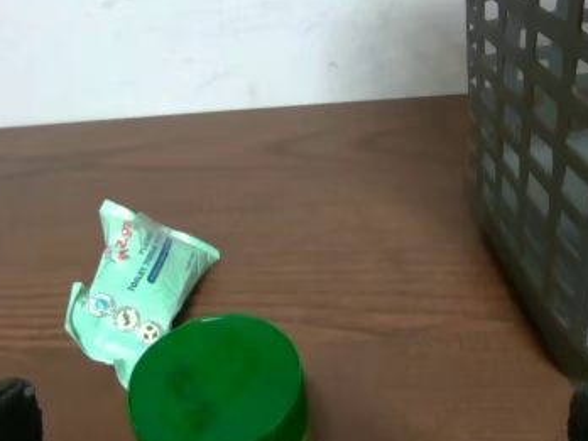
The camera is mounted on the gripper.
Q: Quick one: point (367, 95) nearer the lens than point (392, 249)? (Y/N)
A: N
Q: Please estimate how far point (418, 200) lies from point (68, 348). Use cm.
A: My estimate is 27.7 cm.
Q: Compute the depth of point (68, 348) in camera coordinates. Use cm.
A: It's roughly 34.0 cm from the lens.
Q: Depth check: is point (80, 27) in front of point (418, 200) from the camera's point of view? (Y/N)
A: N
Q: Is point (12, 418) less than 6.6 cm from the camera? (Y/N)
A: N
Q: Estimate how far from the lens point (337, 32) is. Use cm.
A: Its depth is about 57.1 cm.
